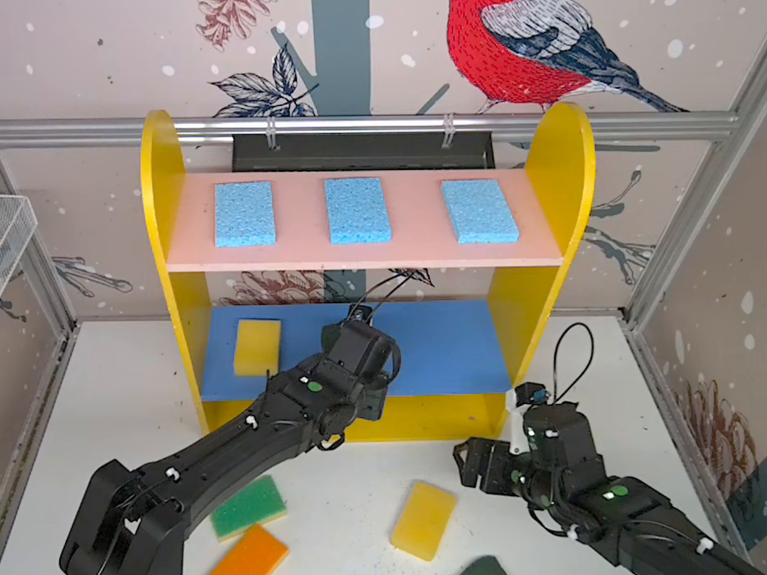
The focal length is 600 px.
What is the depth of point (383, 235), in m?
0.745
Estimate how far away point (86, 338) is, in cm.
122.1
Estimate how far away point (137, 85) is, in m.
0.920
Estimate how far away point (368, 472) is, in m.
1.003
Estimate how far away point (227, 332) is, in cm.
100.2
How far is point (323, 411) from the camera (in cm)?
62.2
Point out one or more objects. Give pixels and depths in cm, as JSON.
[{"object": "yellow sponge on scourers", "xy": [423, 517], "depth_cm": 96.2}, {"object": "green topped sponge", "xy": [260, 502], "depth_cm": 95.2}, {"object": "yellow shelf unit", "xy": [462, 269], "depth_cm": 121.0}, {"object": "black bar behind shelf", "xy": [261, 151], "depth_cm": 93.2}, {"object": "orange topped sponge", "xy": [246, 568], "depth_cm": 88.9}]
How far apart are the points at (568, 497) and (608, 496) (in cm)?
4.3
